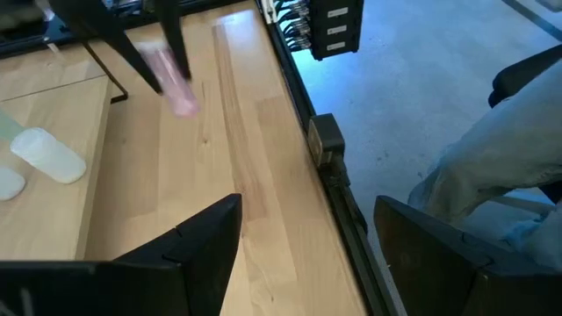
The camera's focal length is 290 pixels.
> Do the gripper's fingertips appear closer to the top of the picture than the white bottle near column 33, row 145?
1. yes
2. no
2.
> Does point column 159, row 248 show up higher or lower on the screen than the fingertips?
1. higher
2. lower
2.
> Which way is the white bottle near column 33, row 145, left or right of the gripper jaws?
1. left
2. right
1.
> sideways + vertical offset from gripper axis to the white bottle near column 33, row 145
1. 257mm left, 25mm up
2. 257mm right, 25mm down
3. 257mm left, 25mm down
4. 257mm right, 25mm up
3.
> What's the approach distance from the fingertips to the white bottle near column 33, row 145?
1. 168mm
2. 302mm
1.
